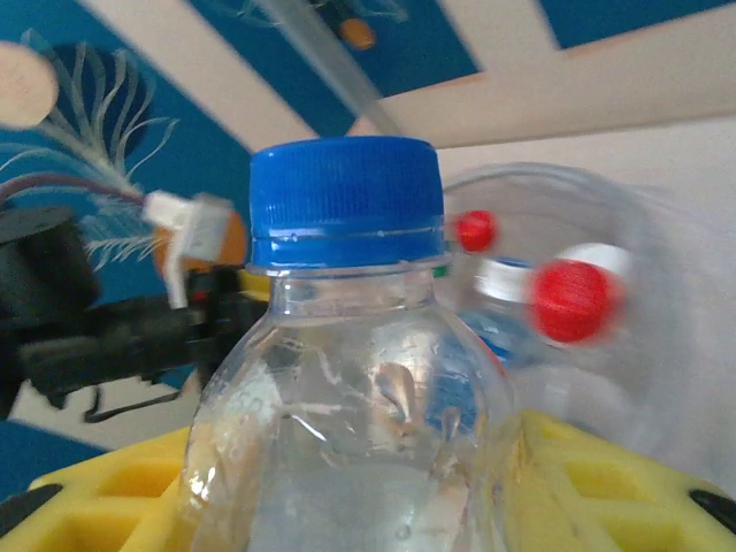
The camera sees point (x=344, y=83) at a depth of 86.4cm.
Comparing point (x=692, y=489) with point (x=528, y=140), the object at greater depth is point (x=528, y=140).
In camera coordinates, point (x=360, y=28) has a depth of 75.4cm.
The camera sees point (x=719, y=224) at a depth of 47.2cm.
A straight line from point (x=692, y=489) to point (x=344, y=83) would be 89.8cm long.
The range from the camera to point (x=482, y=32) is 63.9cm.
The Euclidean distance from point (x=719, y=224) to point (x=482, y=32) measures 39.6cm.
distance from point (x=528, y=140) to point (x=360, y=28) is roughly 33.8cm
